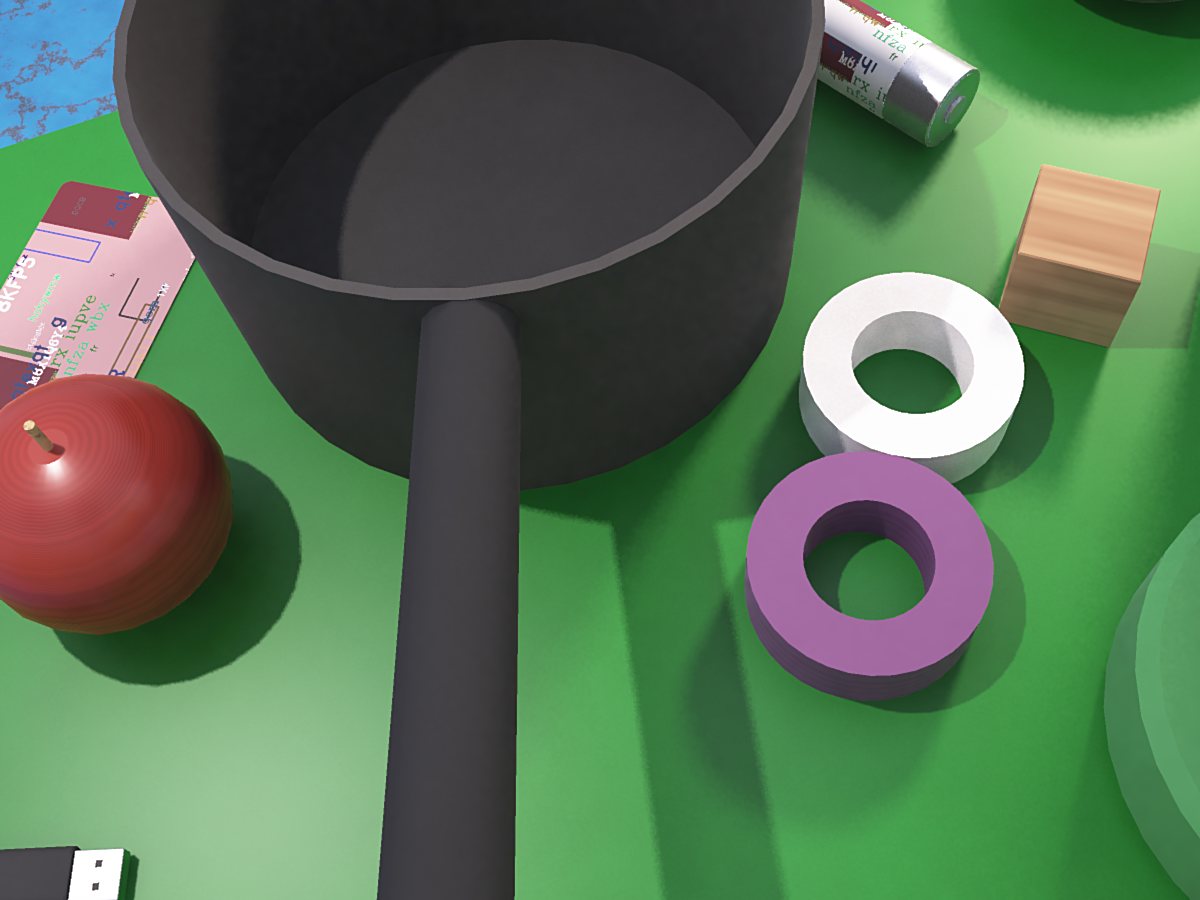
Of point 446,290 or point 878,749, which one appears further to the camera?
point 878,749

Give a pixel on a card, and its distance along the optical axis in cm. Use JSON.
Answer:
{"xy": [89, 288], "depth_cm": 40.9}

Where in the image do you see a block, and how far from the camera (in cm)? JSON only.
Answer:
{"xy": [1079, 255], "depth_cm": 35.4}

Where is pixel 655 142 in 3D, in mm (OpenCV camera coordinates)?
(17, -94, 417)

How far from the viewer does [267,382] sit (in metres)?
0.390

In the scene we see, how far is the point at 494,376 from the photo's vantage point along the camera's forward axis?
0.893ft

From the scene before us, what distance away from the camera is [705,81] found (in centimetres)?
42.1

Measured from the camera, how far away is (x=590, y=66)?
43.3 centimetres

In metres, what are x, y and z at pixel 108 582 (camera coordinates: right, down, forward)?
(-0.114, 0.031, 0.316)

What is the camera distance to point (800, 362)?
38.1 cm

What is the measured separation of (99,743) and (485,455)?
152 mm

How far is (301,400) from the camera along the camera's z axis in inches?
14.22

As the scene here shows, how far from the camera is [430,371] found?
0.899 ft

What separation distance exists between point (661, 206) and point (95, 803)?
8.89 inches

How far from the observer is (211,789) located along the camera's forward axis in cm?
33.5

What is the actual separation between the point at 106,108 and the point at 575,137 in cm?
115.8

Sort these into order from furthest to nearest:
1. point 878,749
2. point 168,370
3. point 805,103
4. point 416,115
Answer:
1. point 416,115
2. point 168,370
3. point 878,749
4. point 805,103

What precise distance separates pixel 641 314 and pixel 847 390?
0.074 meters

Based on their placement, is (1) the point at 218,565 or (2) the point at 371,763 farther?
(1) the point at 218,565
